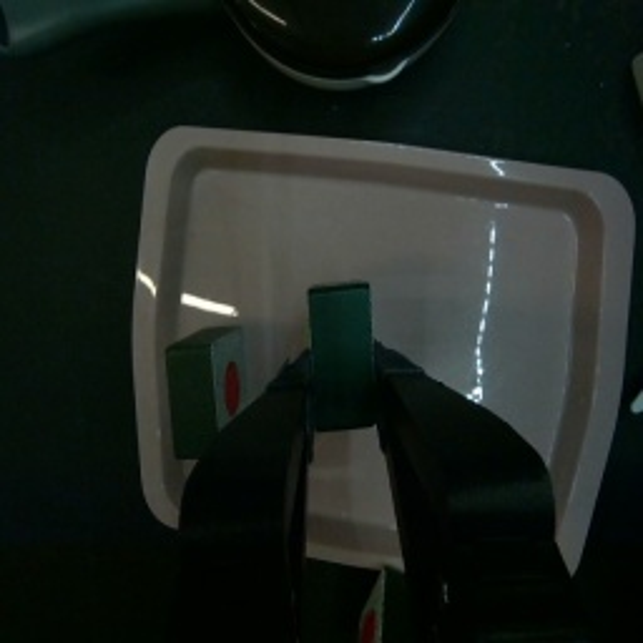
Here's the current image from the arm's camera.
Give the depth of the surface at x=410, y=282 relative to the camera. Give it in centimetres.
18.9 cm.

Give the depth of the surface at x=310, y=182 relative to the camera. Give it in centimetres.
18.9 cm.

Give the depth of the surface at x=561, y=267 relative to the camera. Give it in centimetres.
18.5 cm.

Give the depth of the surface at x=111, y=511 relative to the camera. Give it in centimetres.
21.8 cm.

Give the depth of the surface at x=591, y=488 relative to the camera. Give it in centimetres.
18.2 cm.

